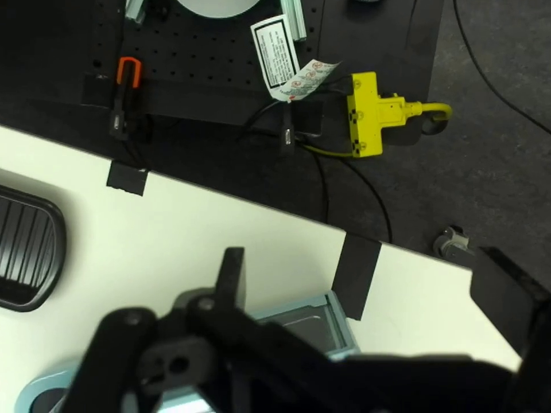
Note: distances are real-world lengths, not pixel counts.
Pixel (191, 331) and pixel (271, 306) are 46.7 cm apart.
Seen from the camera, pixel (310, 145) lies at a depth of 134.2 cm.
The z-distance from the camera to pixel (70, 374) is 54.3 cm.
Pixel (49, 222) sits 55.2 cm from the camera.
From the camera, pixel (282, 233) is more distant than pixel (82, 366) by 46.6 cm.
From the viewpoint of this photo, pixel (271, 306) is 56.6 cm away.
